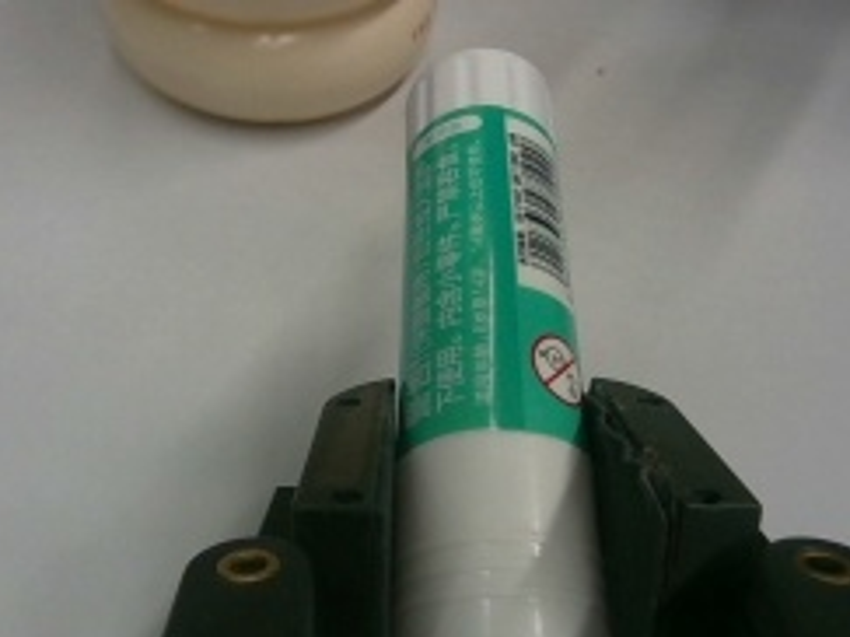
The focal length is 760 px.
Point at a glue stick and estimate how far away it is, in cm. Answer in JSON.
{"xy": [498, 603], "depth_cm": 7.1}
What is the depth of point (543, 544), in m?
0.074
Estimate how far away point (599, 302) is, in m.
0.211
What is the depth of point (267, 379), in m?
0.189
